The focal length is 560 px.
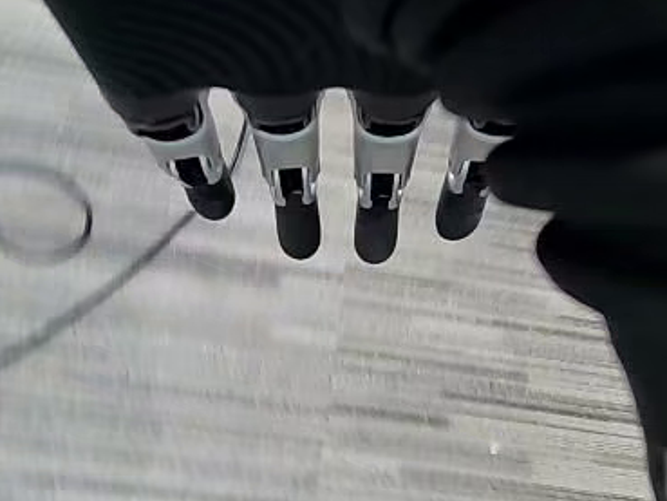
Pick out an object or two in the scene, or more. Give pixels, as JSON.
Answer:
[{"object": "grey striped floor", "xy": [362, 453]}]

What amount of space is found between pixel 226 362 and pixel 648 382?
58.5 cm

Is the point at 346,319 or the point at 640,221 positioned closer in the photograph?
the point at 640,221

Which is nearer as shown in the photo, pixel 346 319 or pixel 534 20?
pixel 534 20

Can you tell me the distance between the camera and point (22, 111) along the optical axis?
0.701 metres

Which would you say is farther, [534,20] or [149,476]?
[149,476]

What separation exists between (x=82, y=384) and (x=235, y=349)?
160mm

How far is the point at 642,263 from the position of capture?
0.196 ft

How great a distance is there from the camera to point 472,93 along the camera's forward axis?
0.211ft

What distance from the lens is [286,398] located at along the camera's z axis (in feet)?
2.018

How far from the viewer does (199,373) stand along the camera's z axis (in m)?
0.612

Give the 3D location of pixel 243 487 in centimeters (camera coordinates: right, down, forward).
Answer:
(-9.5, 24.9, 57.3)

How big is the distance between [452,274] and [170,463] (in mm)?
394

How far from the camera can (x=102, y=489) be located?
1.819 feet

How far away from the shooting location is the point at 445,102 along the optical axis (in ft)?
0.233

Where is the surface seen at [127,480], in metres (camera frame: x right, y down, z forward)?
(-0.210, 0.234, 0.561)

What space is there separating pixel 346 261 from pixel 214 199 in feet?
1.651

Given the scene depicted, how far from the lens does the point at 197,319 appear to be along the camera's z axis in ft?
2.080
